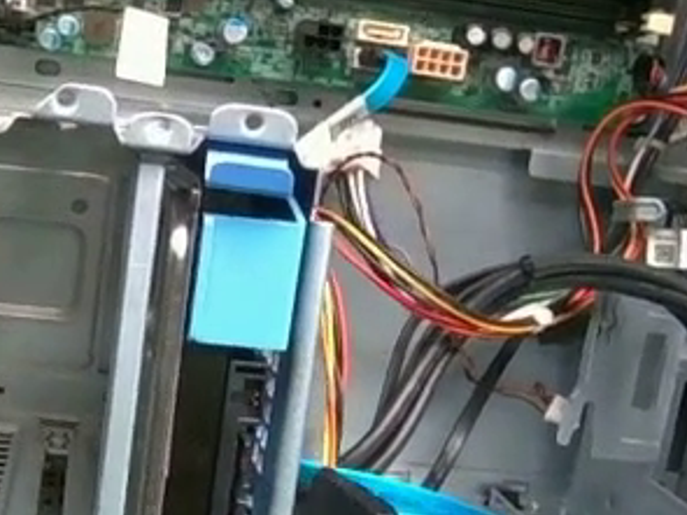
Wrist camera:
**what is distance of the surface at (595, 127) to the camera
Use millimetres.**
360

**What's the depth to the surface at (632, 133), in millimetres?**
366

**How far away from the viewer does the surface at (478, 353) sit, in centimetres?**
37.6

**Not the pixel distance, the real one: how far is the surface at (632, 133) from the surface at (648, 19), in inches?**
1.9

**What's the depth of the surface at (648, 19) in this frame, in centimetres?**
33.4

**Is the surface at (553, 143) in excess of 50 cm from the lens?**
no

